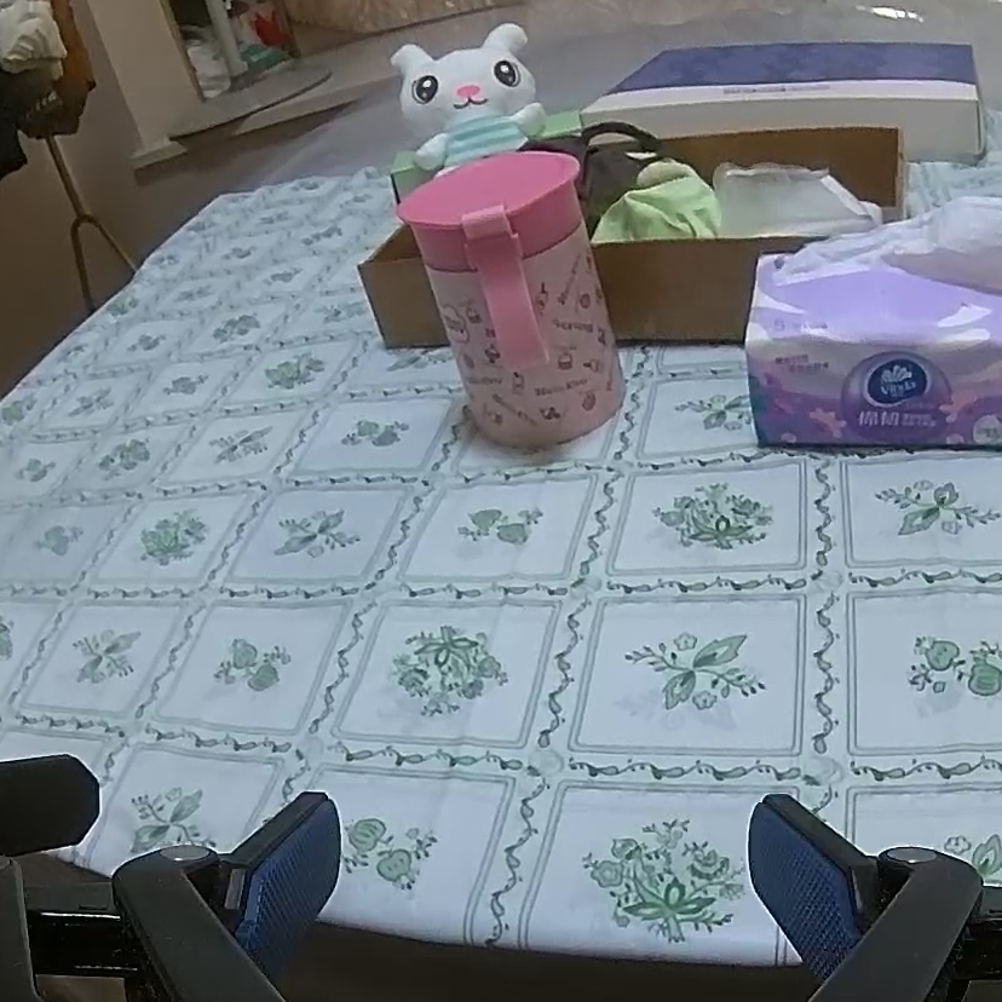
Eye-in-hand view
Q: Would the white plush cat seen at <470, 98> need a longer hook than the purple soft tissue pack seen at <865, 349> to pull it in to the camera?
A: yes
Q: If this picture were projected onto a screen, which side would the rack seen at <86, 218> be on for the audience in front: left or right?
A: left
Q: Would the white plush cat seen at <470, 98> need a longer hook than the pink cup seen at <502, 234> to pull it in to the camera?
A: yes
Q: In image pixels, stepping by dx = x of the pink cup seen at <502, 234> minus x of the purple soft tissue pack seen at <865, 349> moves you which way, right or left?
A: left
